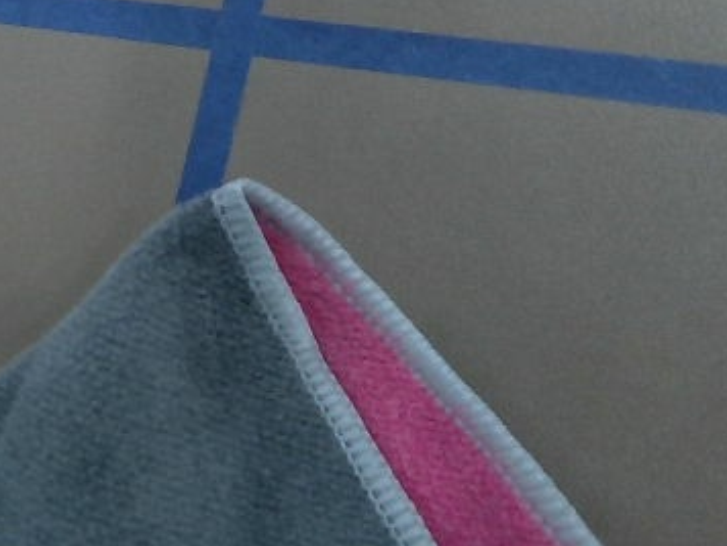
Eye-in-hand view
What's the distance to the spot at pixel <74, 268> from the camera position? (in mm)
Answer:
I'd estimate 211 millimetres.
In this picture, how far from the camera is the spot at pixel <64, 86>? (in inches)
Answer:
8.6 inches from the camera.
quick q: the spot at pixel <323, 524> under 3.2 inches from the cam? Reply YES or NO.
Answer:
NO
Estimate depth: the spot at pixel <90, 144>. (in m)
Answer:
The depth is 0.214 metres.
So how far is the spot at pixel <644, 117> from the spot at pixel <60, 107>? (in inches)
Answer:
Approximately 5.1 inches.
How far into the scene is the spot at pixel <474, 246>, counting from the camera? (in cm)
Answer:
Somewhere near 19.8 centimetres.
